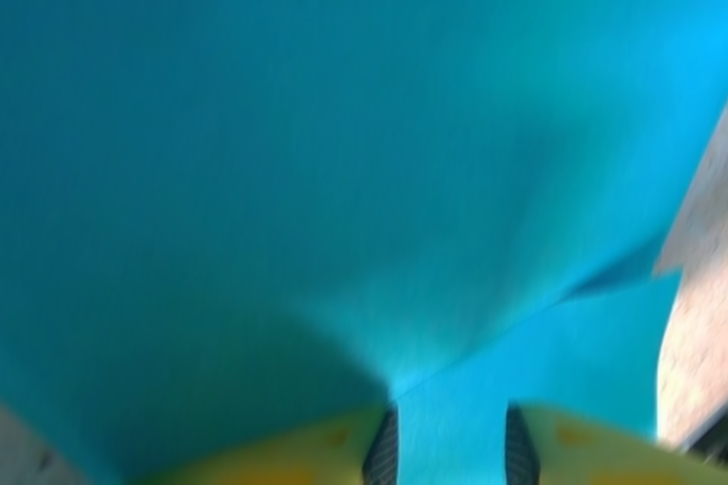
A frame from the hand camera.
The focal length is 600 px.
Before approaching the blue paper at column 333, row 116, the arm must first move 11 mm to the left and 55 mm up.
